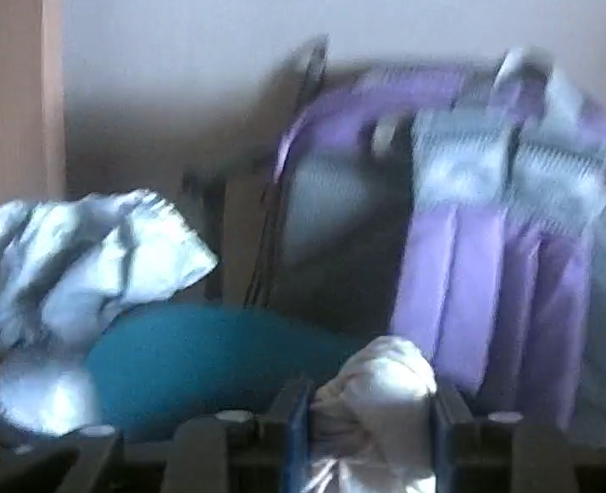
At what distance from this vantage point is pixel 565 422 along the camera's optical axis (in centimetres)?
34.4

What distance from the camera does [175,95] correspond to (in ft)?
2.121

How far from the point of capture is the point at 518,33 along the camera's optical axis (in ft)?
1.594

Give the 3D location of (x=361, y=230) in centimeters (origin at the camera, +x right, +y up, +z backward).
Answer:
(3.5, 1.0, -37.6)

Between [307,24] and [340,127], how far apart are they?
0.240 meters

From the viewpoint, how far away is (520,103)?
31.9 cm

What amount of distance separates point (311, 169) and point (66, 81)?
45.2 centimetres

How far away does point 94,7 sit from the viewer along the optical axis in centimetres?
64.4

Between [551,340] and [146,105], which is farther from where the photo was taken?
[146,105]

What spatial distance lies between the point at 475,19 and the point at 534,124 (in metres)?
0.220

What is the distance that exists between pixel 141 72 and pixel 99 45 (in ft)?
0.217

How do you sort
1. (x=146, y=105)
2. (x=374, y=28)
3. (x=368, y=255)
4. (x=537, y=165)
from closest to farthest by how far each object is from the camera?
(x=537, y=165), (x=368, y=255), (x=374, y=28), (x=146, y=105)

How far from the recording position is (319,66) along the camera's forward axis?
0.561 meters

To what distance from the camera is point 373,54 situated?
1.792ft

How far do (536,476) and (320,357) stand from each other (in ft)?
0.872

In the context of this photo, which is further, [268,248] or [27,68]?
[27,68]

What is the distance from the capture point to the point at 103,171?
71.9 centimetres

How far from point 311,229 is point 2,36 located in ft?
1.364

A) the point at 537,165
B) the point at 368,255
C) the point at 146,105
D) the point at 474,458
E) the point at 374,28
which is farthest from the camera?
the point at 146,105

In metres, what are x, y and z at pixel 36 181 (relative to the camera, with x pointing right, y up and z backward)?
(-0.286, 0.068, -0.630)

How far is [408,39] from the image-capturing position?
528 mm

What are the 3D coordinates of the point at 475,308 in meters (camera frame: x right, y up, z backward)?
(0.097, -0.035, -0.345)

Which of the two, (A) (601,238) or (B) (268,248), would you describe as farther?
(B) (268,248)
